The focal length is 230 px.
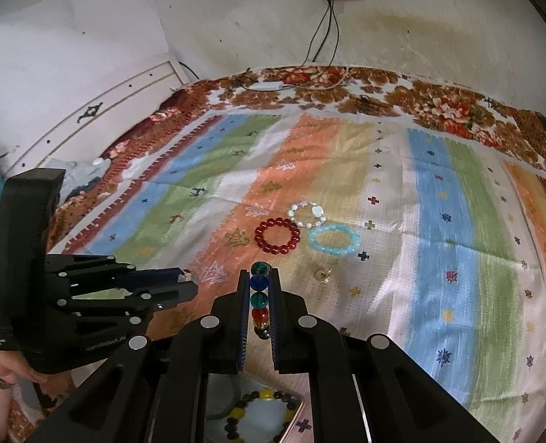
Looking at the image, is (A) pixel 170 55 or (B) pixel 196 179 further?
(A) pixel 170 55

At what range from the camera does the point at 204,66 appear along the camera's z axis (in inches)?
40.74

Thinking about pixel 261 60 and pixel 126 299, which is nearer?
pixel 126 299

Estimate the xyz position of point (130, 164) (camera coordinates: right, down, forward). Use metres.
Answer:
(-0.452, -0.182, 0.625)

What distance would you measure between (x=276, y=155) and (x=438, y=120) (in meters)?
0.555

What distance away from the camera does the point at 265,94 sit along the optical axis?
82.7 centimetres

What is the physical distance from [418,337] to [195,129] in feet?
2.648

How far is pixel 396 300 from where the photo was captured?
0.251 meters

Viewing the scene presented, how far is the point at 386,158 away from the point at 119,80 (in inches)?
46.09

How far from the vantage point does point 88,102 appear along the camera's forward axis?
2.222 ft

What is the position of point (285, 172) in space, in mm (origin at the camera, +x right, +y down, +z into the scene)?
(25, -99, 464)

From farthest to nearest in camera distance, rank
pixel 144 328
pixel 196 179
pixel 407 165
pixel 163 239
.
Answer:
1. pixel 196 179
2. pixel 407 165
3. pixel 163 239
4. pixel 144 328

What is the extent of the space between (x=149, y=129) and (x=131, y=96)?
299mm

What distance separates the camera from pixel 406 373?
49mm

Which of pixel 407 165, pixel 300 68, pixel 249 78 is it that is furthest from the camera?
pixel 249 78

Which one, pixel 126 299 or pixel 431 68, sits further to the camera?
pixel 431 68

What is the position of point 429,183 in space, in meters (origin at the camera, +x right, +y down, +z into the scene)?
(0.311, -0.075, 0.379)

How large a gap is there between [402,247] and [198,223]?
0.335m

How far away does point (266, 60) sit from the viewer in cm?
91.5

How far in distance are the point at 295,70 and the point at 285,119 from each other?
44.4cm

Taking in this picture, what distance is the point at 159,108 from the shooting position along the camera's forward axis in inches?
37.09

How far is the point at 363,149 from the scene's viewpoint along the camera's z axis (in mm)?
489

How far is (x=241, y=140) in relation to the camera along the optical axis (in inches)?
23.37
